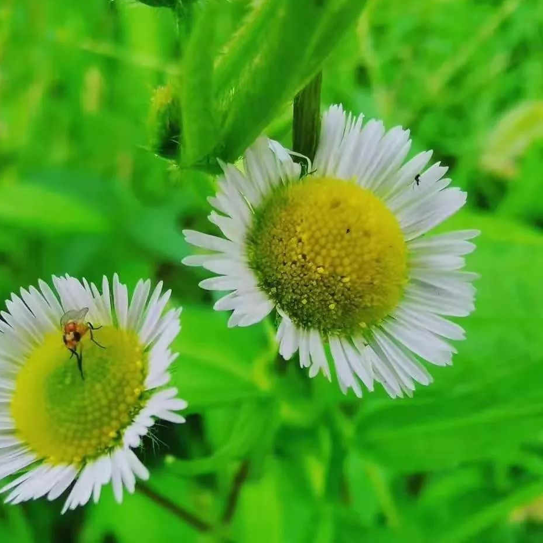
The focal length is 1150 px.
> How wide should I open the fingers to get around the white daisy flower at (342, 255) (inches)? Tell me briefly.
Looks like 0.7 inches.
